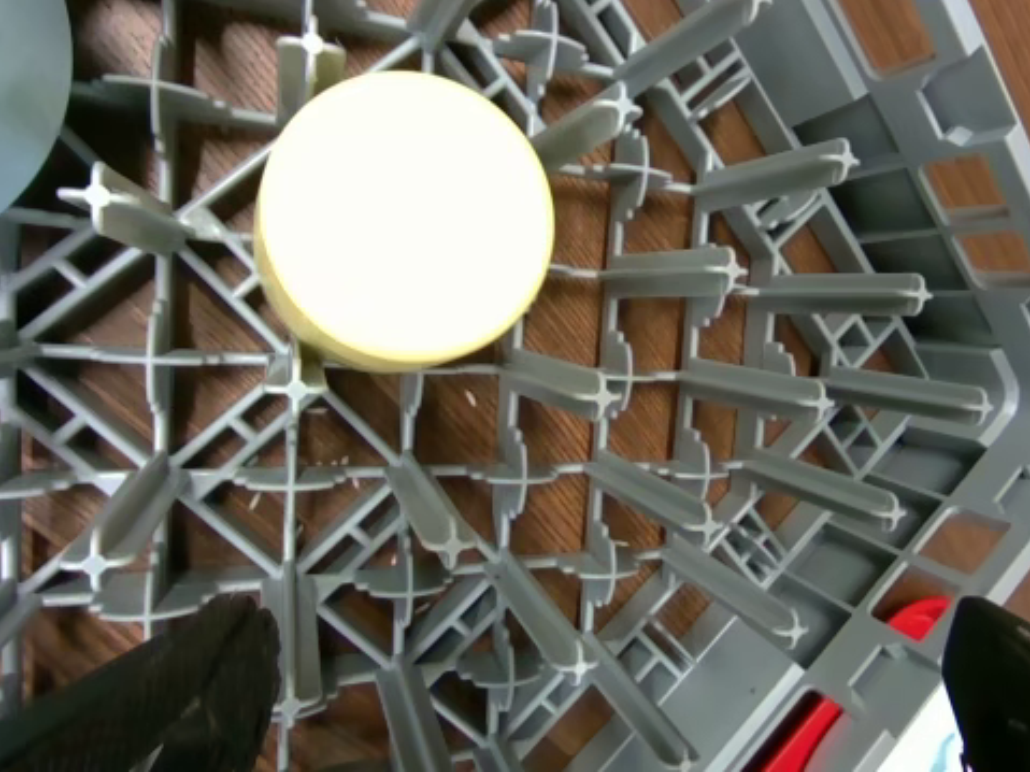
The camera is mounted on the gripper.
Q: The yellow cup at (407, 220): how wide (meters)? Reply in plain English.
A: The yellow cup at (407, 220) is roughly 0.056 m across.
Q: Where along the depth axis is the dishwasher rack at (783, 386), counting from the camera (meters)? Reply in plain English.
A: From the viewpoint of this photo, the dishwasher rack at (783, 386) is 0.225 m away.
